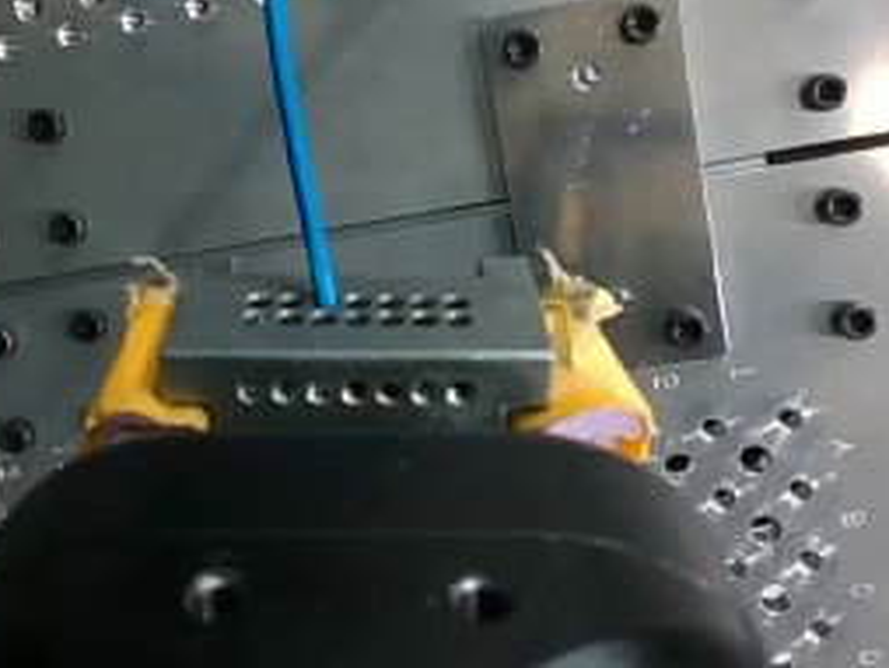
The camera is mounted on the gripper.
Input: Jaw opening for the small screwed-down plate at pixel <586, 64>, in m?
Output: The small screwed-down plate at pixel <586, 64>: about 0.052 m.
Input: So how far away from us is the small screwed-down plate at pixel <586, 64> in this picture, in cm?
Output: The depth is 29.5 cm.
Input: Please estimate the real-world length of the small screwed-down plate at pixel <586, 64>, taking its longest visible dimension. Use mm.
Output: It's about 102 mm long.
